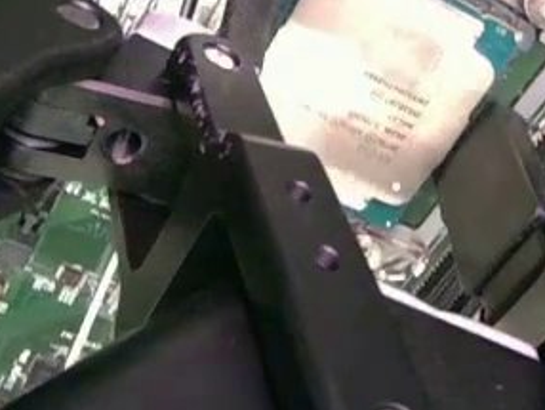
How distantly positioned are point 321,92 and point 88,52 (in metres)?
0.063

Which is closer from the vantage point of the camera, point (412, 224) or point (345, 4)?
point (345, 4)

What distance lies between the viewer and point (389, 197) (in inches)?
6.52

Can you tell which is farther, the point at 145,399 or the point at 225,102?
the point at 225,102

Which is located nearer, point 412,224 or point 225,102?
point 225,102

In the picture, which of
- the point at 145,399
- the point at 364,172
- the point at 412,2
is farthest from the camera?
the point at 364,172

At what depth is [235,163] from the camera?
0.087 m

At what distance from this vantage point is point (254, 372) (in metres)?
0.073

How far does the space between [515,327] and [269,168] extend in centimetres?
4.9

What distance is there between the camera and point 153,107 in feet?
0.347

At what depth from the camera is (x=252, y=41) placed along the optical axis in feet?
0.440

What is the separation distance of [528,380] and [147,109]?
6.0cm

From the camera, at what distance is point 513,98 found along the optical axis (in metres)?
0.160

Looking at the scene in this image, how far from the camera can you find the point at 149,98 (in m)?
0.107

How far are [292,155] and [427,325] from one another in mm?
25

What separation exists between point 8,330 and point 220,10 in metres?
0.105

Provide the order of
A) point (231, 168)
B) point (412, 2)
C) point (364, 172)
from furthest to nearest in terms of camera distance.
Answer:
point (364, 172), point (412, 2), point (231, 168)

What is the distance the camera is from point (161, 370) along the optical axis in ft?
0.229

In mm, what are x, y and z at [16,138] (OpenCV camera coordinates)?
(-34, -9, 102)

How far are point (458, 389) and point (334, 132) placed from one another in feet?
0.273

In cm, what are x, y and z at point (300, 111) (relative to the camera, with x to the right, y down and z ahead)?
(0.6, -1.9, 15.4)

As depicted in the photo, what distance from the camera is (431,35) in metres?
0.145

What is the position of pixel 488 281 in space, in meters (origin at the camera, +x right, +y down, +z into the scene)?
(0.037, 0.013, 0.127)
